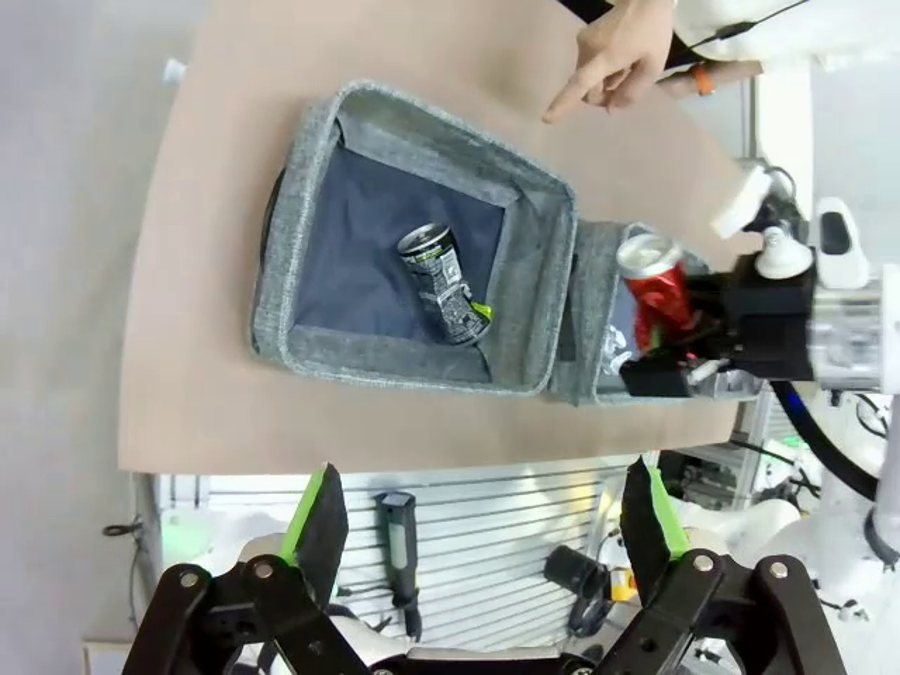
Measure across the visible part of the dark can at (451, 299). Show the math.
True size ≈ 12.2 cm
Edges: (418, 230), (473, 344)
Apparent size = √((473 - 418)² + (344 - 230)²) = 127 px
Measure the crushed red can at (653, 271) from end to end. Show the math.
True size ≈ 8.5 cm
Edges: (644, 233), (669, 339)
Apparent size = √((669 - 644)² + (339 - 233)²) = 109 px
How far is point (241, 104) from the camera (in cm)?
35.8
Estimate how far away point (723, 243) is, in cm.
91.5
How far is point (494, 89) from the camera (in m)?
0.513
